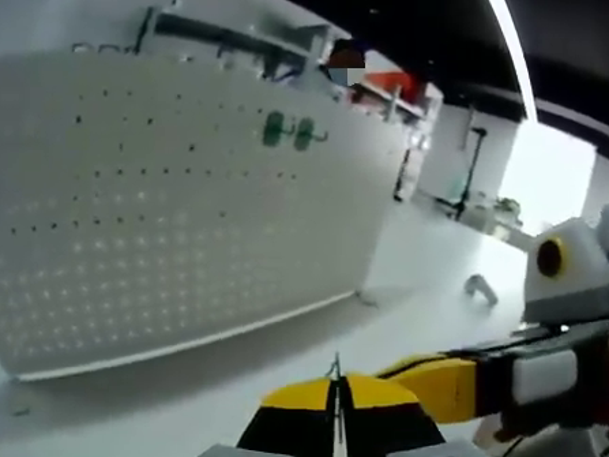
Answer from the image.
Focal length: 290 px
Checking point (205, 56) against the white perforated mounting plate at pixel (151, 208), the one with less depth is the white perforated mounting plate at pixel (151, 208).
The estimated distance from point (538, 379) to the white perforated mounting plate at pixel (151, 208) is 345 mm.
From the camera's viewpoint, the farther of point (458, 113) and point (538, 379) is point (458, 113).
